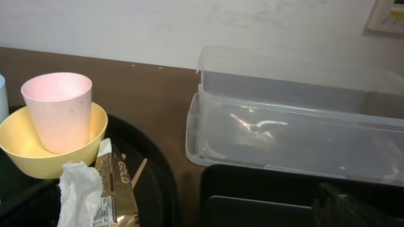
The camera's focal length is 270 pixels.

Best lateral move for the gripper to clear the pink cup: right.
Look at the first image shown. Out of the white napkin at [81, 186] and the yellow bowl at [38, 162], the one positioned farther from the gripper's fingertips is the yellow bowl.
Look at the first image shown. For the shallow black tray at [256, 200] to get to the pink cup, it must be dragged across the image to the left.
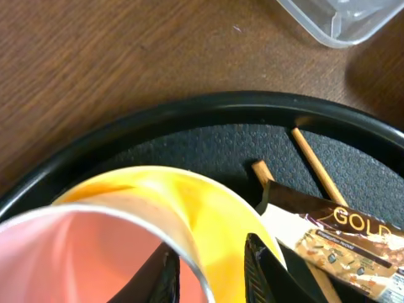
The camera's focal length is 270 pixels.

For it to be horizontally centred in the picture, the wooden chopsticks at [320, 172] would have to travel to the left.
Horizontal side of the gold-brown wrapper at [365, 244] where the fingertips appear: left
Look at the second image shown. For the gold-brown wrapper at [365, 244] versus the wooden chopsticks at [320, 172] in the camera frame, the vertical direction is down.
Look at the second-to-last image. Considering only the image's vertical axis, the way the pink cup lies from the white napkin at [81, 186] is up.
